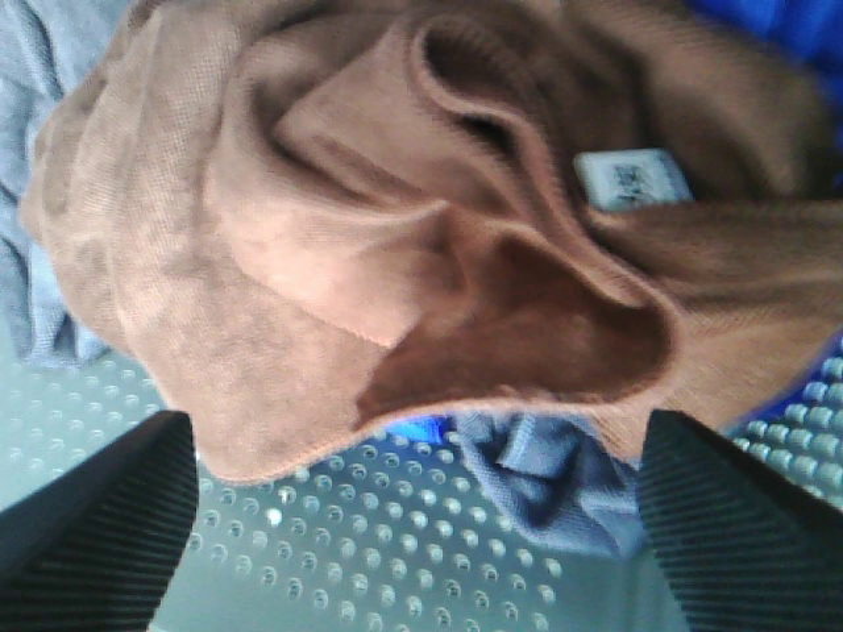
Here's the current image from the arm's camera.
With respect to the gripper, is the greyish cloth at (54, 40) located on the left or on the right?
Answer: left
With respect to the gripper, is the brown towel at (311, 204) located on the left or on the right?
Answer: left
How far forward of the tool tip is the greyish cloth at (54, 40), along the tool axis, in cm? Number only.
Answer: 14.4
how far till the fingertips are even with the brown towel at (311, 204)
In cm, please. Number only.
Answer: 7.0
